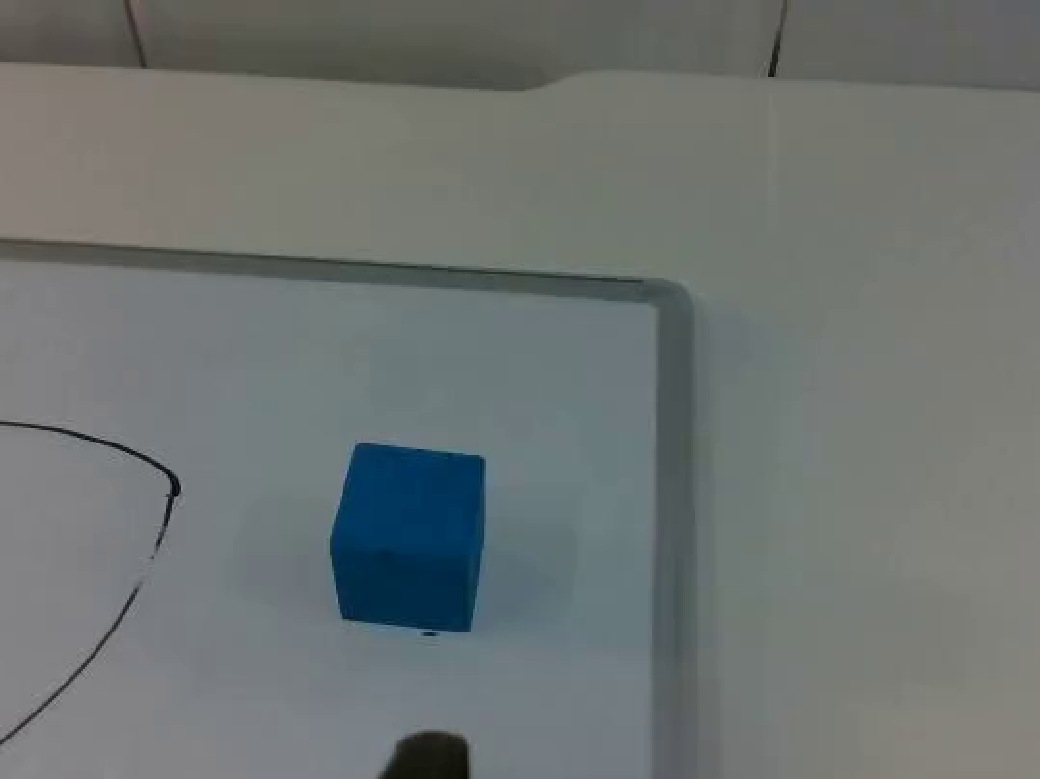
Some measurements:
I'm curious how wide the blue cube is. Roughly 5.2 cm.
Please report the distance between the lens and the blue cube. The blue cube sits about 41.5 cm away.
